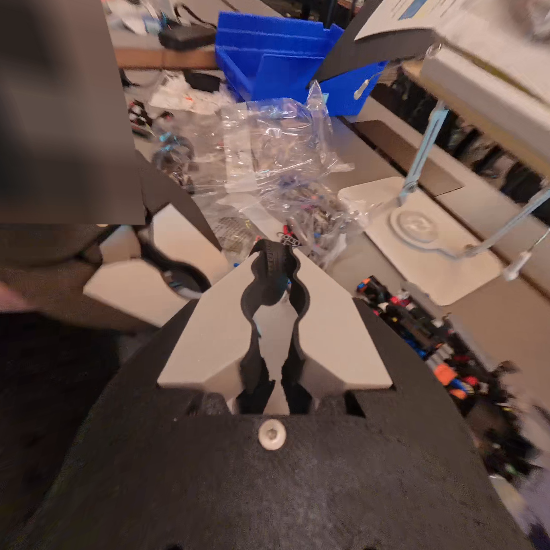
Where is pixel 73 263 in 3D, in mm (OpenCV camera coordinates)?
(-90, -5, 103)

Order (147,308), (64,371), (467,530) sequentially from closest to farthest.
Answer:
1. (467,530)
2. (147,308)
3. (64,371)

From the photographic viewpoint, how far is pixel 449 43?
0.225m

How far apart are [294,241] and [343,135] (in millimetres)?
337

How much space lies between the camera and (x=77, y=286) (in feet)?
0.336

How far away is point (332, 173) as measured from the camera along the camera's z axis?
0.406 m

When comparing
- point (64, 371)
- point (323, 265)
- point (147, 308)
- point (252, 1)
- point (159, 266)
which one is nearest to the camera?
point (147, 308)

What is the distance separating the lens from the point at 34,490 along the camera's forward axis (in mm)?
139

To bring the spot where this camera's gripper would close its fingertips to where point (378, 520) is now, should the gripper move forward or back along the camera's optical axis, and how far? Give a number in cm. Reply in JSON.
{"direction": "back", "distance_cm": 11.4}

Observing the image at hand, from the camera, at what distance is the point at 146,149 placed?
1.160 ft

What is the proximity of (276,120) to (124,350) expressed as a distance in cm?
35.7

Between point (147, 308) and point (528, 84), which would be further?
point (528, 84)

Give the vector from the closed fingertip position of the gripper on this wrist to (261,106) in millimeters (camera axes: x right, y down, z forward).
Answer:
(-21, -240, 196)

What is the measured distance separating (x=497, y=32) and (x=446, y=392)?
0.320 metres

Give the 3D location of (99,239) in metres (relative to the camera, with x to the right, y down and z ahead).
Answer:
(-0.086, -0.017, 0.113)

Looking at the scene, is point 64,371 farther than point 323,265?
No

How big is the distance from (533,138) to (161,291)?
29.7 centimetres

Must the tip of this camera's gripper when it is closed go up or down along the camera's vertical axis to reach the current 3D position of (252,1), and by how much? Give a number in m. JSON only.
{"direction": "up", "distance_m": 0.991}

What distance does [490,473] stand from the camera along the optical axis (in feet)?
0.544

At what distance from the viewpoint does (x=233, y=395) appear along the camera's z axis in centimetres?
7.3

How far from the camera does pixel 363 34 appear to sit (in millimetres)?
331

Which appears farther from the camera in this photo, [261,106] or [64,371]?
[261,106]

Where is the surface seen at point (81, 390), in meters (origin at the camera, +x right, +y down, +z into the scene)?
(-0.141, 0.084, 0.169)

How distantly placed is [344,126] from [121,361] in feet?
1.893

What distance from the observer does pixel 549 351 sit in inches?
10.89

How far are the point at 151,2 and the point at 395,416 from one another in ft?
3.070

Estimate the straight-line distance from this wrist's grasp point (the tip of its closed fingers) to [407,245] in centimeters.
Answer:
26.4
